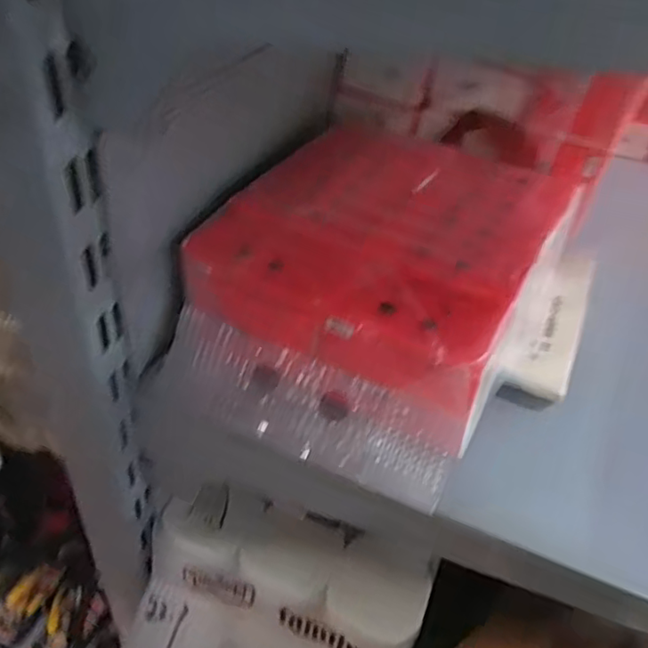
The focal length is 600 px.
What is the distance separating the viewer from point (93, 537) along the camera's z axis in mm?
562

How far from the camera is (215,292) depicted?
39.0 centimetres

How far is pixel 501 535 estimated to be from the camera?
33.5cm

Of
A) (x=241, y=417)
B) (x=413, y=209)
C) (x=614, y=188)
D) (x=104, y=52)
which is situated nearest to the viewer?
(x=104, y=52)

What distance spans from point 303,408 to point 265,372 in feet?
0.109

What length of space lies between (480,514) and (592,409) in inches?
4.98

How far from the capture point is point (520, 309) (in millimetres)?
471

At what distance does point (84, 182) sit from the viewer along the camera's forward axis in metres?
0.303

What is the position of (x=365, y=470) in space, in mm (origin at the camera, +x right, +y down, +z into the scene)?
(25, 87, 357)

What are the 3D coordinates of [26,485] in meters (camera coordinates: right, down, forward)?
(-0.475, 0.258, 0.959)

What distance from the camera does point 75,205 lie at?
12.10 inches

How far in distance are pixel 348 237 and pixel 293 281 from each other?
0.168 ft

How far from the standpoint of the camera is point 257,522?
52.4cm

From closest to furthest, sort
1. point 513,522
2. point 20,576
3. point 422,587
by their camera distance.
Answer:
point 513,522
point 422,587
point 20,576

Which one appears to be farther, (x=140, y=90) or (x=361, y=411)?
(x=361, y=411)

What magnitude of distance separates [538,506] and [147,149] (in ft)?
0.988

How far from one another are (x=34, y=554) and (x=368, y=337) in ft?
4.032

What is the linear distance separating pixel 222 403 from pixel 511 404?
0.193m

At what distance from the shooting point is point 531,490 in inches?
14.09

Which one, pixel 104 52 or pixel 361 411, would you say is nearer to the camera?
pixel 104 52

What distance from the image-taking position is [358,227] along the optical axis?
15.93 inches

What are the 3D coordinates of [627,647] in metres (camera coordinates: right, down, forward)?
(0.238, 0.254, 0.471)

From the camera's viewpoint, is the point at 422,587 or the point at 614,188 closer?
the point at 422,587
